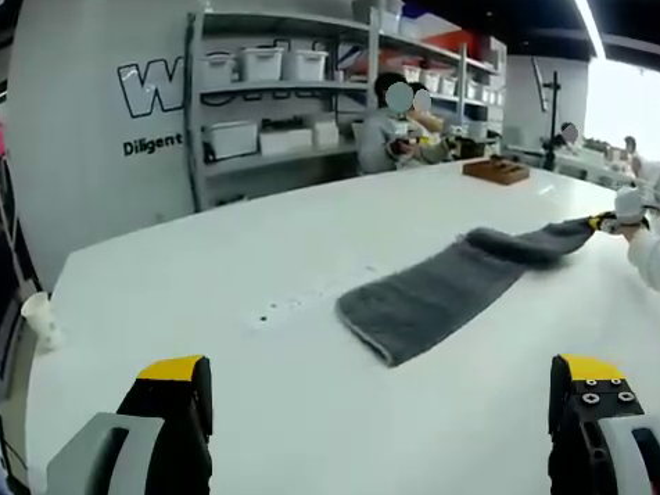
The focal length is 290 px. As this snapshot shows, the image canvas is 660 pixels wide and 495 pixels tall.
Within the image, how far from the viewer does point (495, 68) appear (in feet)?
11.45

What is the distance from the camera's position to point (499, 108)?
158.19 inches

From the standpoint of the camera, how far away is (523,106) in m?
4.43

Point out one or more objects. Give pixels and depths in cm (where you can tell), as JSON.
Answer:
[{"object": "plain white glossy counter", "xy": [347, 440], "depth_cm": 25.5}, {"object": "dark grey fluffy ribbed towel", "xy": [443, 291], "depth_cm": 46.1}, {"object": "white back wall", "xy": [82, 107]}]

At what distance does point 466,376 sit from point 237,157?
7.240 feet

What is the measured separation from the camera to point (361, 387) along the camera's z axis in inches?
12.48

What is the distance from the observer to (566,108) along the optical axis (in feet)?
12.66

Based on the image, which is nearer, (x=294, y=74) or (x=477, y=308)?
(x=477, y=308)

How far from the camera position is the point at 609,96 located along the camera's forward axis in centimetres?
298.0

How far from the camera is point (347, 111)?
2.89 meters

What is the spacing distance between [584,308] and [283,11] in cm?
235.1

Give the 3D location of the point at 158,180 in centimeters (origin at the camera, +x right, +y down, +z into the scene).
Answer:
(-147.4, -52.6, 214.6)

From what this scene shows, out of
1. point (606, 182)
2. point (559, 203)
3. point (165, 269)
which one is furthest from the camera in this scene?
point (606, 182)

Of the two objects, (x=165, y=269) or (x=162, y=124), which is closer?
(x=165, y=269)

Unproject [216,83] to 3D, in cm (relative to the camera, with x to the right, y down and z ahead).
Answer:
(-85.2, -112.7, 175.3)

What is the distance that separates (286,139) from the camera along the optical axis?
227.2cm

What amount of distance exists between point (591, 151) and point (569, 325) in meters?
3.40

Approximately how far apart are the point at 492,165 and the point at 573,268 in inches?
38.24
